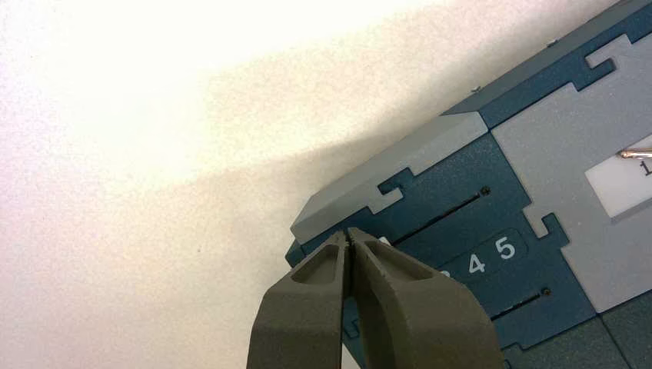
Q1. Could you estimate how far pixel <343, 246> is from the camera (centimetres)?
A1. 11.5 centimetres

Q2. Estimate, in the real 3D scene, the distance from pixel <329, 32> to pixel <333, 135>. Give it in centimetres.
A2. 6.8 centimetres

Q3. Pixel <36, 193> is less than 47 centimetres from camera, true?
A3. Yes

